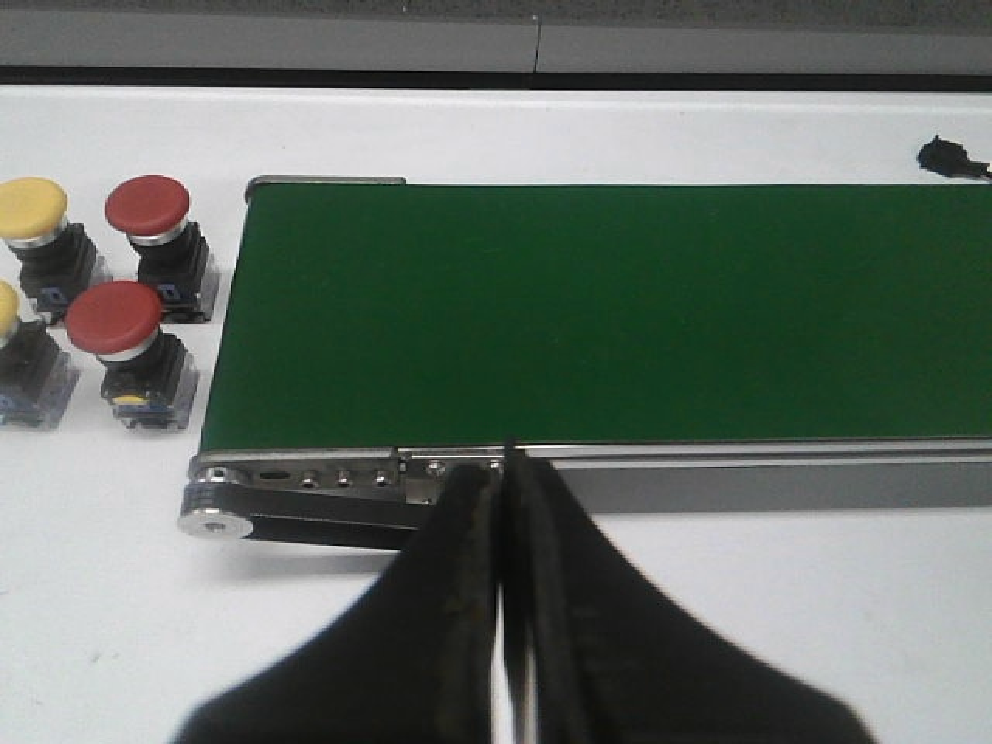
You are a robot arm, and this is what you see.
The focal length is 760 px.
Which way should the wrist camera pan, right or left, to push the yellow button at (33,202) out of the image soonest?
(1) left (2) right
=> 2
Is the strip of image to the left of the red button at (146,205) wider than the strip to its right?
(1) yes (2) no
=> 2
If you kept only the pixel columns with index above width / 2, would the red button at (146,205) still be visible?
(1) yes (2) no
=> 2
